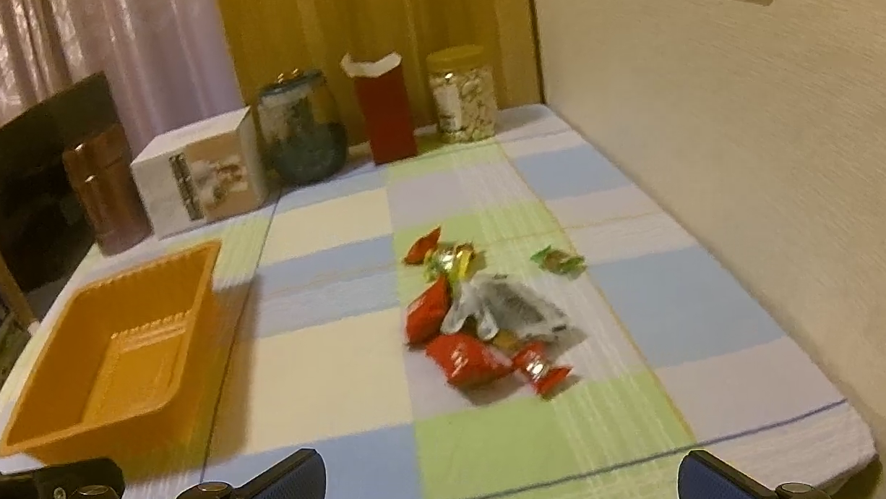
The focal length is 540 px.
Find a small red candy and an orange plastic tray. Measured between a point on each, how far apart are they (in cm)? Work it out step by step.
Small red candy: at (469, 364), depth ≈ 37.9 cm
Orange plastic tray: at (115, 384), depth ≈ 46.3 cm
Gap in the image plane ≈ 38.5 cm
Depth gap = 46.3 - 37.9 = 8.4 cm
Total distance = sqrt(gap in the image plane^2 + depth gap^2) = sqrt(38.5^2 + 8.4^2) = 39.4 cm
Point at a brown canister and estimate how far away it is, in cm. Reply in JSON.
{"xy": [96, 165], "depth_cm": 64.2}
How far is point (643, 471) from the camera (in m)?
0.321
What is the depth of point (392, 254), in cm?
57.1
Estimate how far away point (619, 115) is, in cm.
62.5
